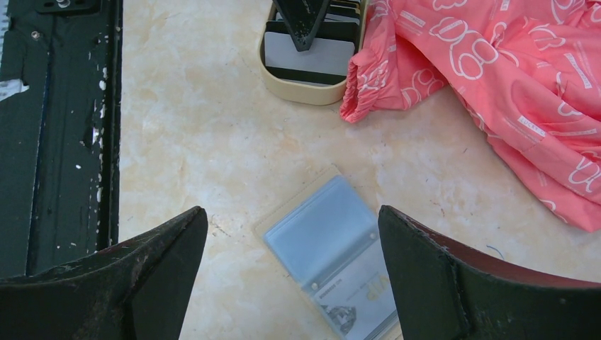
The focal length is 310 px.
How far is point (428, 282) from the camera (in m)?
0.094
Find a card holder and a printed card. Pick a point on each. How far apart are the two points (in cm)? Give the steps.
Card holder: pixel (332, 248), depth ≈ 28.5 cm
Printed card: pixel (347, 301), depth ≈ 27.0 cm
Difference across the image ≈ 4.5 cm
Depth difference = 28.5 - 27.0 = 1.5 cm
Total distance = sqrt(difference across the image^2 + depth difference^2) = sqrt(4.5^2 + 1.5^2) = 4.7 cm
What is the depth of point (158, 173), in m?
0.313
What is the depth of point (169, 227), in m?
0.111
